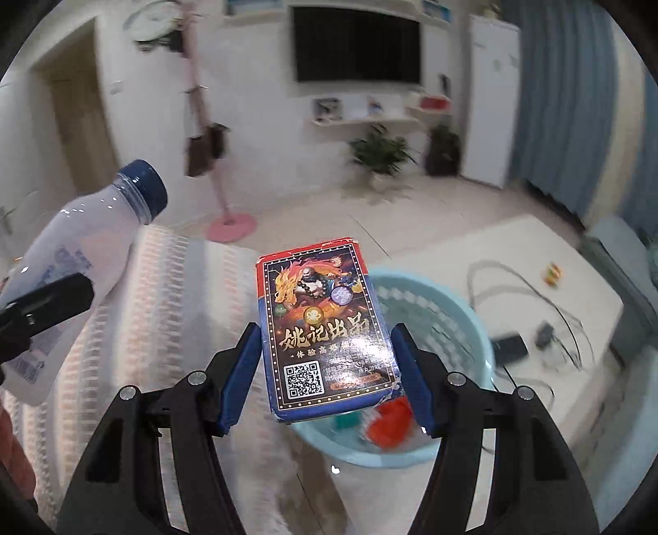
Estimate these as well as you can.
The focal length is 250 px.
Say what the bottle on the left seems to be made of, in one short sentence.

The bottle seems to be made of clear plastic.

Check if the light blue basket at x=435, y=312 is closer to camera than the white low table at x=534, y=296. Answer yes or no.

Yes

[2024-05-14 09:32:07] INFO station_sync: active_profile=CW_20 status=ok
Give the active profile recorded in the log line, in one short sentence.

The active profile is CW_20.

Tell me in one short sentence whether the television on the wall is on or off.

The television appears to be off, as its screen is dark.

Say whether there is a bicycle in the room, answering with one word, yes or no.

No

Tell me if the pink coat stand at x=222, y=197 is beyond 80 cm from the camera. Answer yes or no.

Yes

